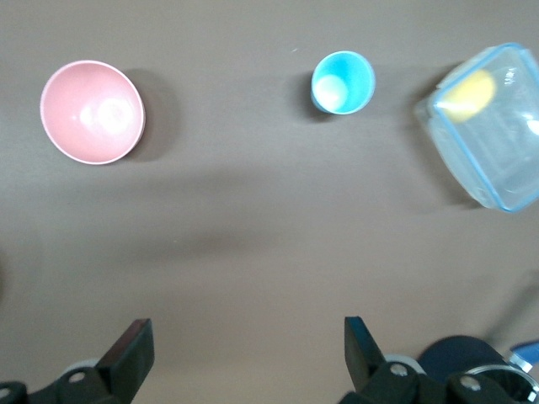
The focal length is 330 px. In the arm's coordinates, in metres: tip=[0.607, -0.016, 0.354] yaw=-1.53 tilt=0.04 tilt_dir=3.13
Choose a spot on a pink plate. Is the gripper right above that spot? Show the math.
Pink plate: at (93, 108)
Going straight down, the gripper lands at: (263, 206)
Offset right in the picture ≈ -0.246 m
Offset up in the picture ≈ 0.150 m
Picture right, in the arm's axes = (cos(yaw), sin(yaw)) = (cos(-1.53), sin(-1.53)) = (0.041, -0.999)
Picture up, in the arm's axes = (-sin(yaw), cos(yaw)) = (0.999, 0.041)
Move = offset right * picture right + offset up * picture up = -0.246 * (0.041, -0.999) + 0.150 * (0.999, 0.041) = (0.140, 0.252) m
New position = tip + move = (0.607, -0.016) + (0.140, 0.252) = (0.747, 0.236) m
Distance to move = sqrt(0.140^2 + 0.252^2) = 0.288 m
Lined up (within 0.02 m)? 0.288 >= 0.02, so no
